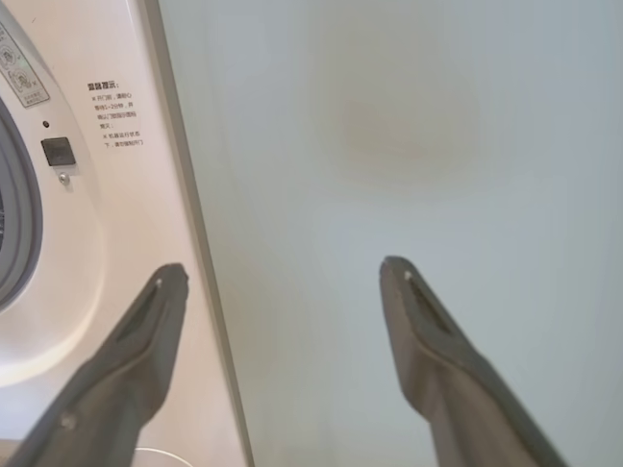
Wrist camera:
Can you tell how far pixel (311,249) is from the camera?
Approximately 15 inches.
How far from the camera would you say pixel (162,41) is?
Approximately 12 inches.
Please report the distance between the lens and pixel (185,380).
Approximately 18 inches.
